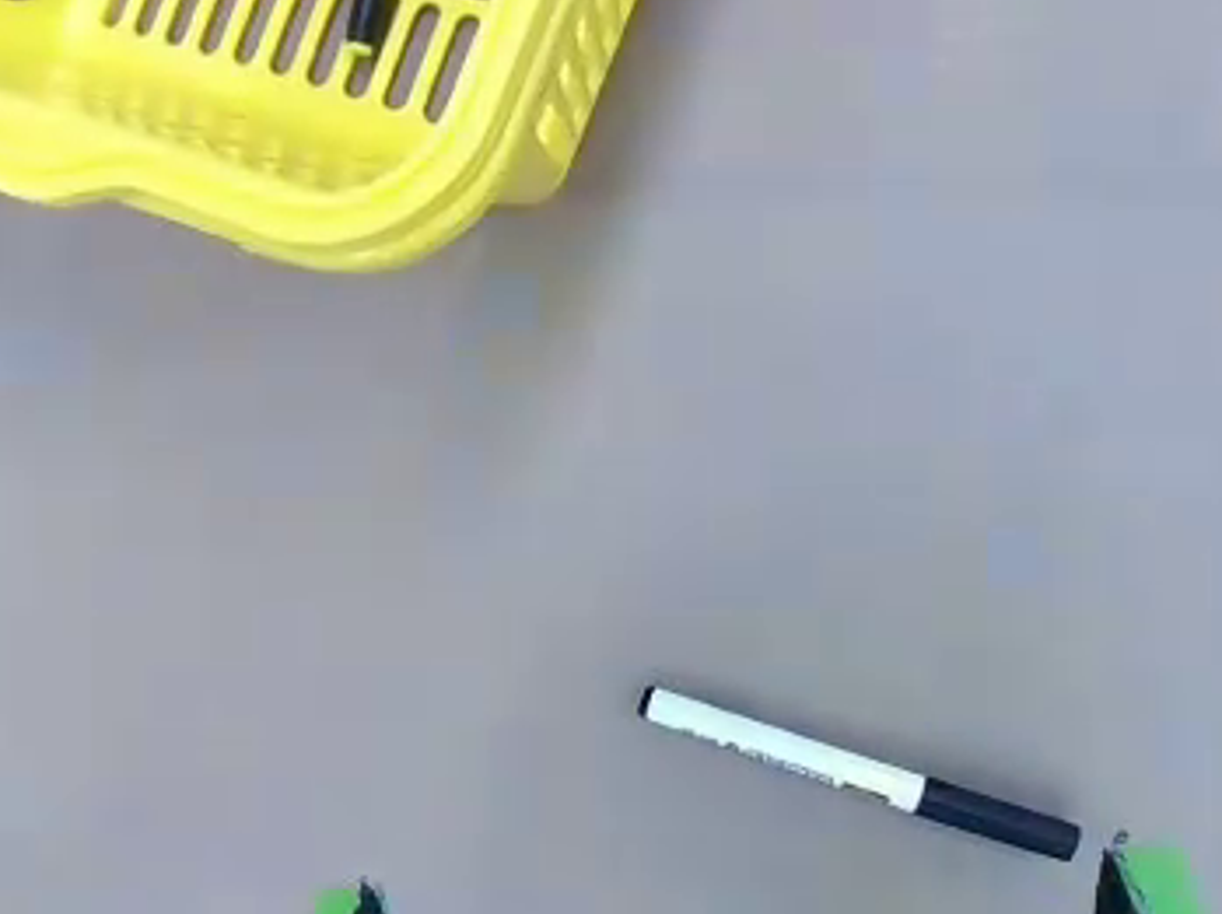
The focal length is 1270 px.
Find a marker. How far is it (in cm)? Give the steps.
Location: (943, 803)
Edges: (641, 702), (1076, 847)
Span in pixels = √((1076 − 641)² + (847 − 702)²) = 459 px
Actual span ≈ 13.8 cm
Depth = focal length × actual span ÷ span in pixels = 1270 × 13.8 ÷ 459 = 38.2 cm
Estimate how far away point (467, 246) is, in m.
0.373
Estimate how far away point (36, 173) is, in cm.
18.4
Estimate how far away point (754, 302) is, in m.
0.368
